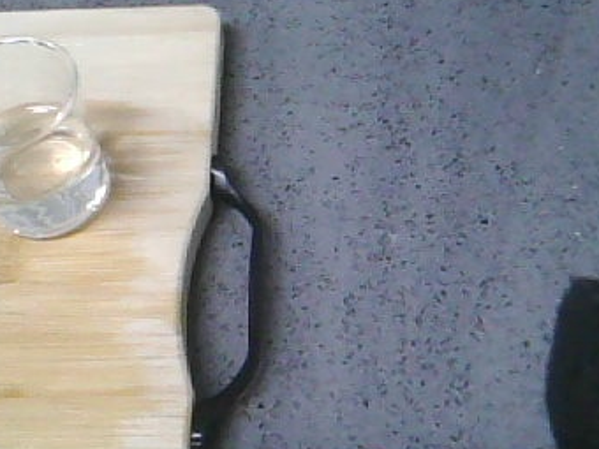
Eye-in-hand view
Prompt: To center the black handle at column 212, row 411 on the gripper's axis, what sideways and vertical motion is required, in m? Count right and down as positive.
Response: [-0.02, +0.12]

Prompt: Estimate how much forward motion is left before the fingertips draw level with the black handle at column 212, row 411. I need it in m.
Response: 0.13

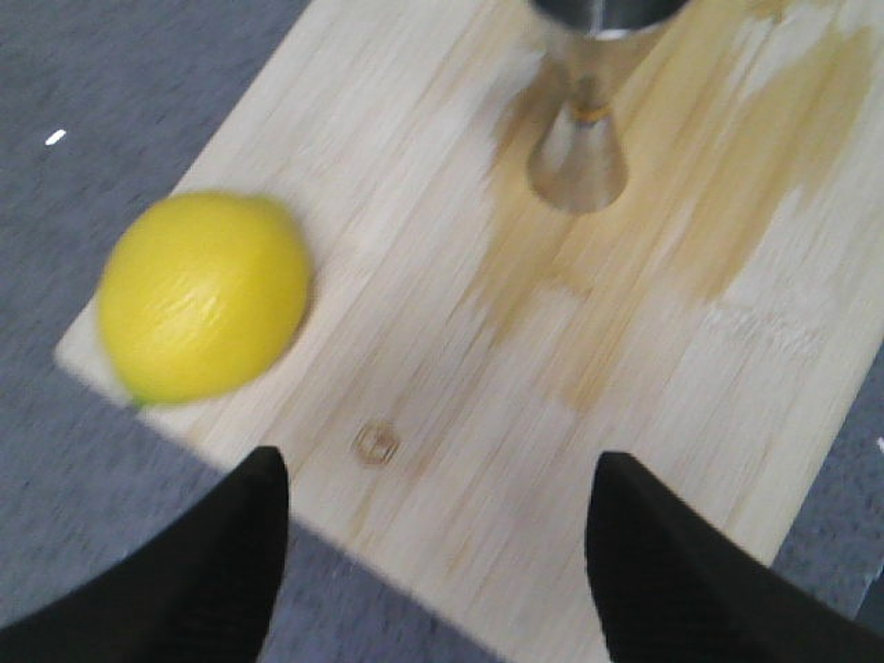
Prompt: To center the jigger at column 600, row 40 on the gripper's axis, what sideways and vertical motion is required, in m? Positive means right and down.
Response: [+0.04, -0.07]

Prompt: Estimate how much forward motion is left before the fingertips draw level with the jigger at column 600, row 40. I need it in m.
Response: 0.08

